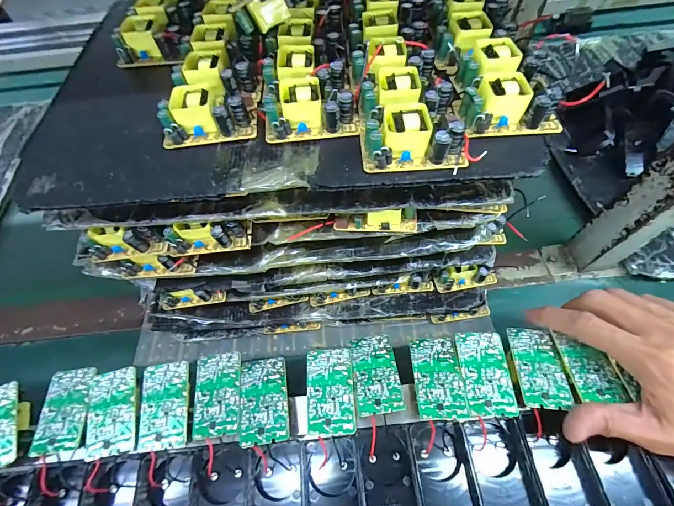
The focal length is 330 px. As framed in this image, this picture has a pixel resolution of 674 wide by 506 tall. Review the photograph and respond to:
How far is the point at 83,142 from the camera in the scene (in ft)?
0.779

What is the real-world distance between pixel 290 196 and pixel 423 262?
5.39 inches

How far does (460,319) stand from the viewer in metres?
0.354

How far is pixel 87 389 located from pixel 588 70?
2.658ft

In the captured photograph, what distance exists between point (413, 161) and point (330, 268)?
0.437ft

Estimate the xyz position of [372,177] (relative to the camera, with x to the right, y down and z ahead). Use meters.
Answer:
(0.022, -0.047, 0.203)

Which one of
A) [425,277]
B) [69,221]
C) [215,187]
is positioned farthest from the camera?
[425,277]

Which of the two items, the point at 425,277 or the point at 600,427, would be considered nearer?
the point at 600,427

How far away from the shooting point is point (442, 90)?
0.688 ft

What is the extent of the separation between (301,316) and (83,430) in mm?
199

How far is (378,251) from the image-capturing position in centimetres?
27.6

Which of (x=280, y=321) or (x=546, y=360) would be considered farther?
(x=280, y=321)

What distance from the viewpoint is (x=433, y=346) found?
0.278 metres

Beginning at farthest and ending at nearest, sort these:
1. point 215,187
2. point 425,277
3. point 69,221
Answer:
point 425,277 → point 69,221 → point 215,187

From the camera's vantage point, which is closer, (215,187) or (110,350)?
(215,187)

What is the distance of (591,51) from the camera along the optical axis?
0.580 metres

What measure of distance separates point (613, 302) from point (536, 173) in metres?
0.146

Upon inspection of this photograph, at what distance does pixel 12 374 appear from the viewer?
1.216ft

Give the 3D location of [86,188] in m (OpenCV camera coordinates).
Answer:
(-0.164, -0.042, 0.214)

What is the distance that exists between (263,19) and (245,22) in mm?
14

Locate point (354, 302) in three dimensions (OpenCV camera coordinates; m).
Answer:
(0.019, 0.053, 0.344)

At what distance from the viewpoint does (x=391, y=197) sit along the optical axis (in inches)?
9.14

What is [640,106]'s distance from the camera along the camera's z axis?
464mm
